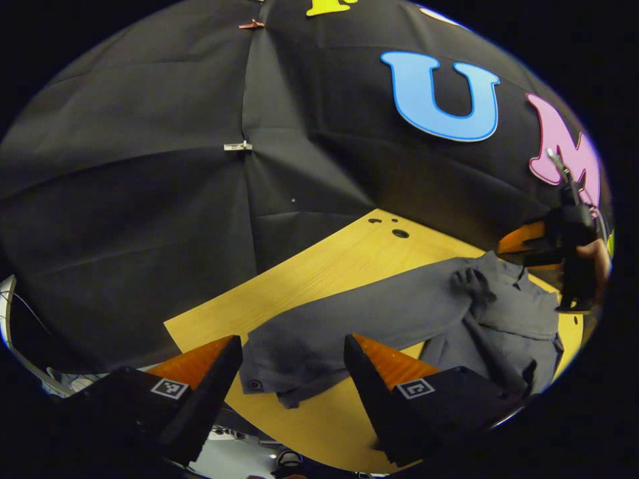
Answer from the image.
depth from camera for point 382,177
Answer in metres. 0.655 m
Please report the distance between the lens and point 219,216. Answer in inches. 24.6 in
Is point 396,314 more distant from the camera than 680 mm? no
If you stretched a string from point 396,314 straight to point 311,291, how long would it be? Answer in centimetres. 15.6 cm
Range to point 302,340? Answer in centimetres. 26.0 cm
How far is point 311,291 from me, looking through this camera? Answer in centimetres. 36.0 cm
